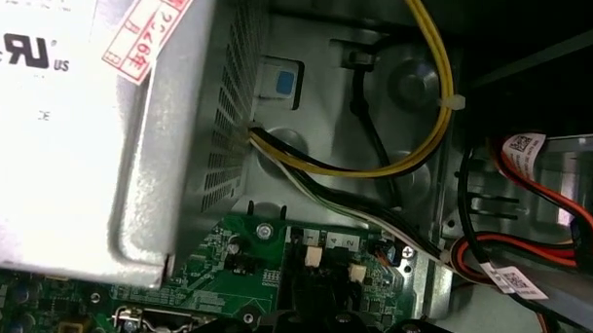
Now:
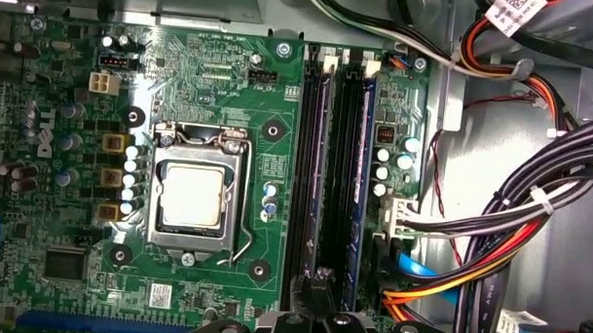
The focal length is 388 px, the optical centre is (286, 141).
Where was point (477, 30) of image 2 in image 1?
[468, 245]
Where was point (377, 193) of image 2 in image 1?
out of view
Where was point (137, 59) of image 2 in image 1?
hidden
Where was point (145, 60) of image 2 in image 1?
hidden
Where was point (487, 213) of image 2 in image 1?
out of view
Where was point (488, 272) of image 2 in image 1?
out of view
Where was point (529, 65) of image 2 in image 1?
hidden
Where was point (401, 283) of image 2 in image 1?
out of view
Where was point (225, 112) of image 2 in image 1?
[197, 295]
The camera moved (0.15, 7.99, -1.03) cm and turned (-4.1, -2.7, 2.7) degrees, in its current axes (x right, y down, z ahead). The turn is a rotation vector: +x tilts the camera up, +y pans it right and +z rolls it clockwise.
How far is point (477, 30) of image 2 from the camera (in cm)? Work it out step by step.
In image 1: (468, 245)
Lens distortion: small
Without the rotation = (468, 245) rotated by (4.1, 2.7, -2.7) degrees = (492, 209)
Disparity in y = 209 − 30 = 179 px
Pixels from centre = 209 − 141 = 68 px
Depth = (focal length × move down − pixels from centre × move ahead) ÷ disparity = (388 × 7.99 − 68 × (-1.03)) ÷ 179 = (3100.12 − (-70.04)) ÷ 179 = 3170.16 ÷ 179 = 17.7 cm
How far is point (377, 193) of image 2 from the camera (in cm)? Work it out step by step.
In image 1: out of view, so can't triangulate
Depth by eye ≈ 19.6 cm
